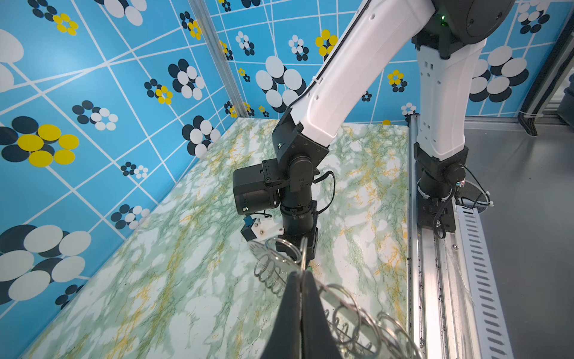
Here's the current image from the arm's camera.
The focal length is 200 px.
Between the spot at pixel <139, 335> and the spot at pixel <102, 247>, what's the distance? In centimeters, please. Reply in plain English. It comes to 26.5 cm.
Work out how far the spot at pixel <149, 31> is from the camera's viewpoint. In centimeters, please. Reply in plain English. Depth: 57.0 cm.
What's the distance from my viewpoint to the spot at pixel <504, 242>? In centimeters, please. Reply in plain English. Approximately 39.2 cm.
